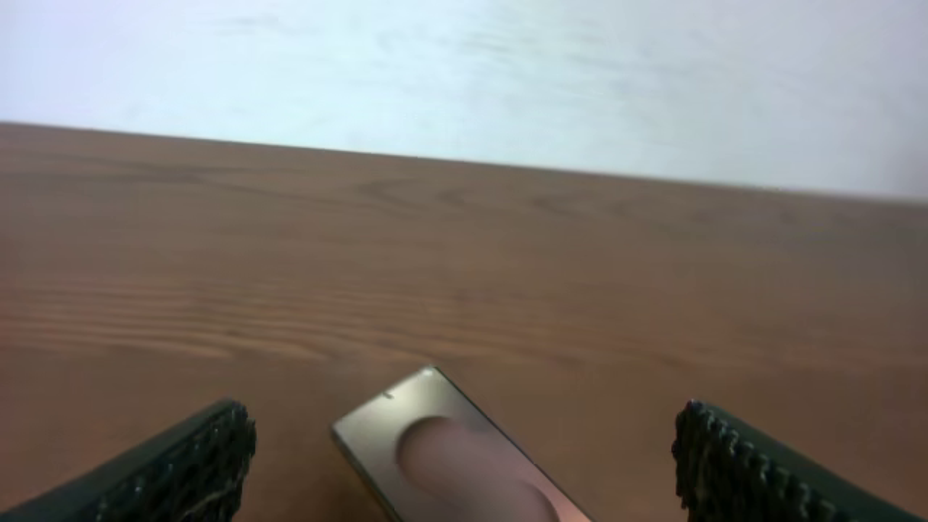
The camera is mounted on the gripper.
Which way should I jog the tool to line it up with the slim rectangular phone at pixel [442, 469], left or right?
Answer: Left
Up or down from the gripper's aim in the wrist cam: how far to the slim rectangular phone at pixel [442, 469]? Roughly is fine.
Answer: Down: 14 cm
